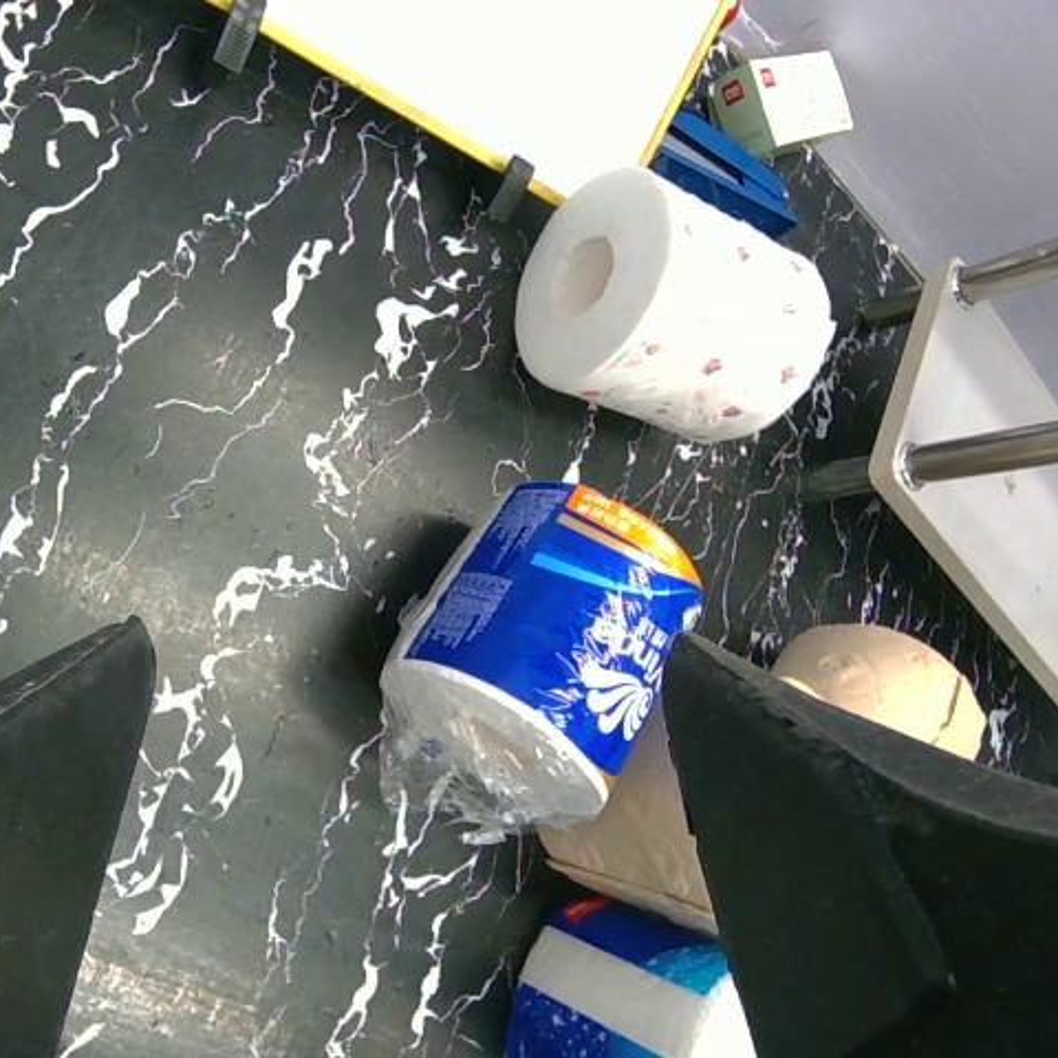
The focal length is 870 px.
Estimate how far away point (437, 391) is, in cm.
42.5
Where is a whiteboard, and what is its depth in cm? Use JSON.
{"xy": [552, 82], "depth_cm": 41.5}
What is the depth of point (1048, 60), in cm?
54.8
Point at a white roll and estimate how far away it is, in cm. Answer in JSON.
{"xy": [664, 314], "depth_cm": 37.7}
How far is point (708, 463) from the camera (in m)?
0.529
